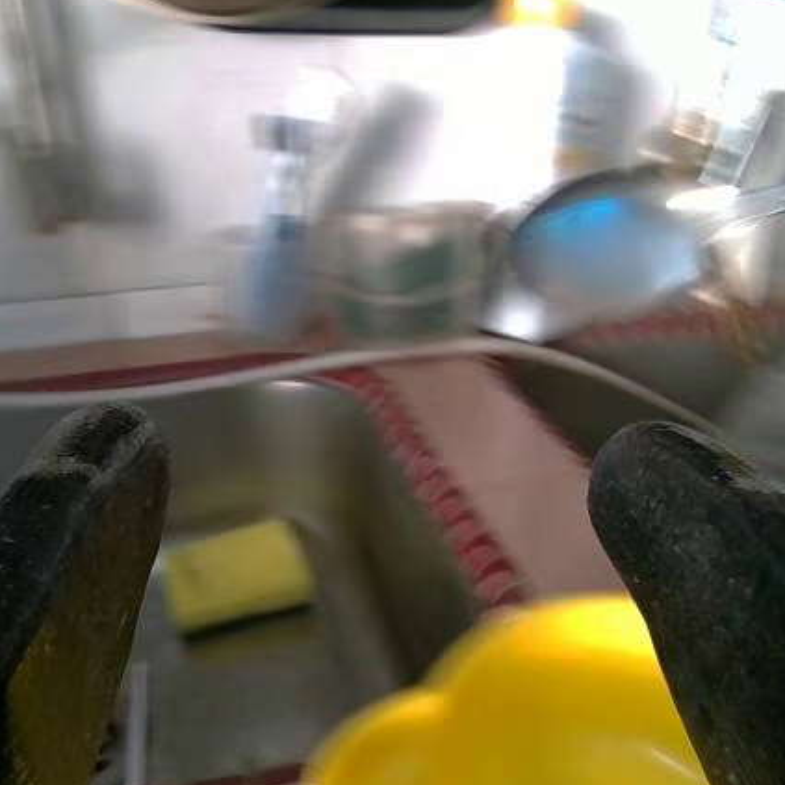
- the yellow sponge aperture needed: 9.7 cm
